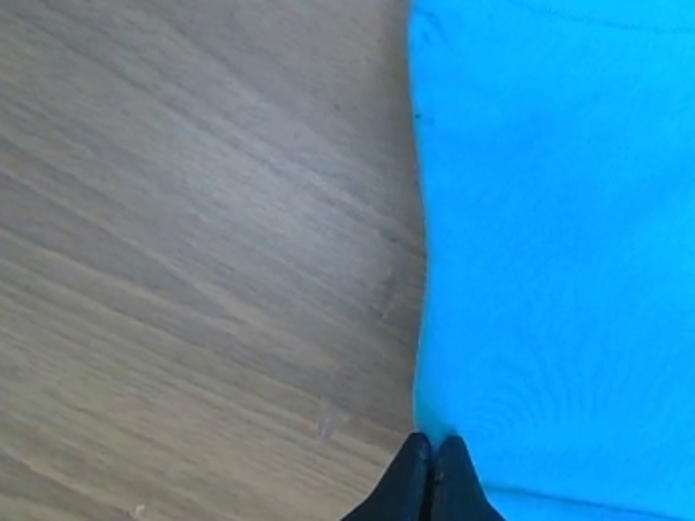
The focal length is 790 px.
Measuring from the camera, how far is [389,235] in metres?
0.19

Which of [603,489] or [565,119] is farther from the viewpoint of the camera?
[603,489]

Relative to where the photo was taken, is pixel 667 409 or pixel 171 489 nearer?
pixel 667 409

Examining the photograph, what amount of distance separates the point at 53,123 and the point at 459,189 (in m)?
0.10

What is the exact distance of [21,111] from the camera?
199 mm

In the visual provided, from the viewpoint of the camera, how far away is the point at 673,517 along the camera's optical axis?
0.20 metres

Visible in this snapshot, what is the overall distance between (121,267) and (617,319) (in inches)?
4.93

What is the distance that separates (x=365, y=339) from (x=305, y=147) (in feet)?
0.16

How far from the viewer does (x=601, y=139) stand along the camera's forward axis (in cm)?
17.8

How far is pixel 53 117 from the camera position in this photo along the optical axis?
0.650 feet

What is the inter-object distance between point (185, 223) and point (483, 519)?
12.6cm

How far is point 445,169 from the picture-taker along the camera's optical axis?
18.6 centimetres

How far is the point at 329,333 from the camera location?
204 mm

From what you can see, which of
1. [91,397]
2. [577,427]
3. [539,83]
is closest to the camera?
[539,83]

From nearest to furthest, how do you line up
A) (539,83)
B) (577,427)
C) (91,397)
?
(539,83) → (577,427) → (91,397)

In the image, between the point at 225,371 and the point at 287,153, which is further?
the point at 225,371

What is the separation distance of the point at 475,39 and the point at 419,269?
0.06 metres

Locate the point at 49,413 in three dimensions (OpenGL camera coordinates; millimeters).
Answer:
(-81, -42, -224)

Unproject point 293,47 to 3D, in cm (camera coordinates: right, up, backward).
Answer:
(-1.1, 4.7, -18.4)

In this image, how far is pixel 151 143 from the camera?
0.644ft

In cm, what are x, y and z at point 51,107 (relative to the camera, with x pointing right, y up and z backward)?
(-6.7, 3.4, -19.7)

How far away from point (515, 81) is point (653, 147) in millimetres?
36

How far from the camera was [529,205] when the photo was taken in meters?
0.18
